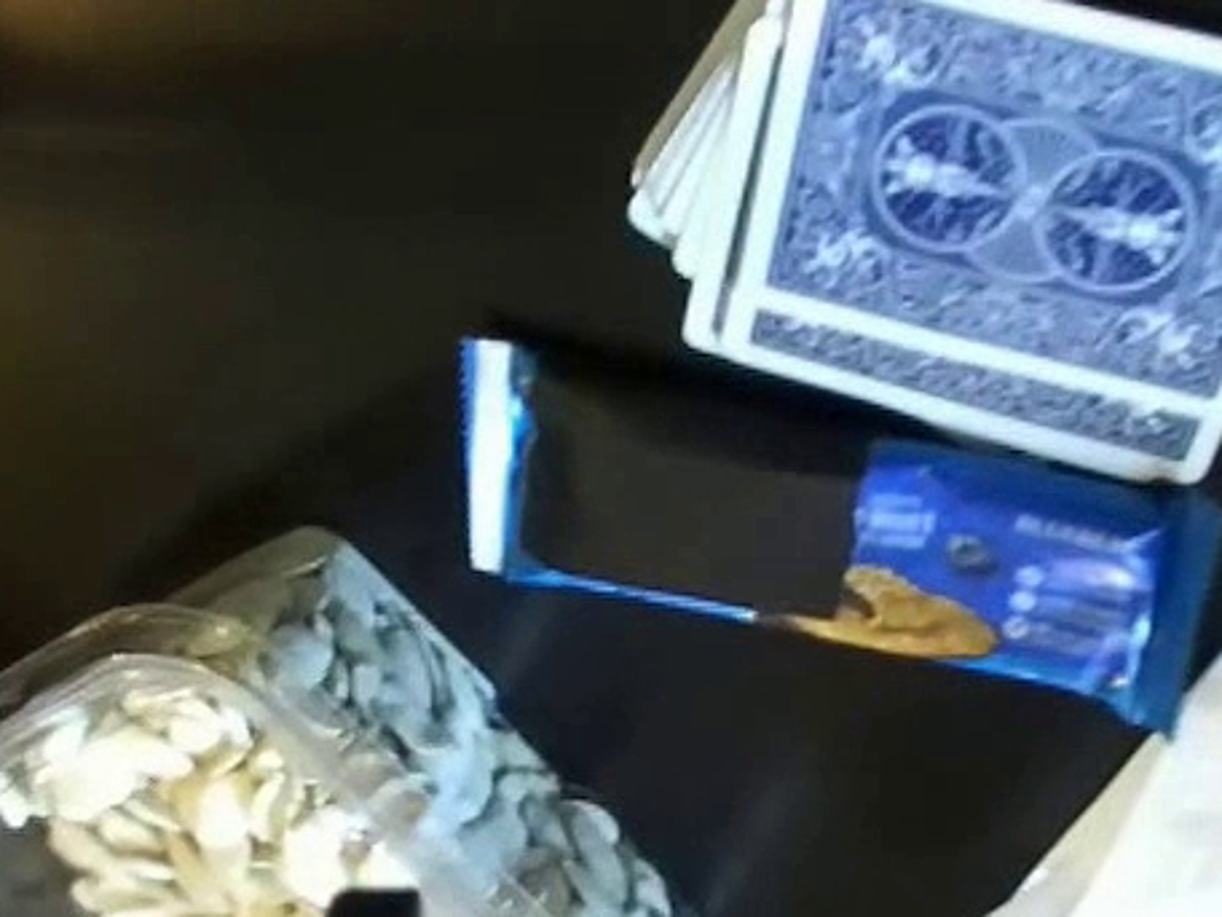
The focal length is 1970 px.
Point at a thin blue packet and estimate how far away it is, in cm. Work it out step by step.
Location: (719, 497)
Opposite edges: (467, 443), (1195, 612)
Apparent span = sqrt((1195 - 467)**2 + (612 - 443)**2) = 747 px
True span ~ 13.9 cm
Depth = focal length * true span / apparent span = 1970 * 13.9 / 747 = 36.7 cm
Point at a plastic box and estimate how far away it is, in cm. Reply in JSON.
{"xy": [242, 757], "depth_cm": 37.4}
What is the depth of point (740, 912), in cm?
45.6
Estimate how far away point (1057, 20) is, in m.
0.300
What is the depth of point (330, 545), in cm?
41.0
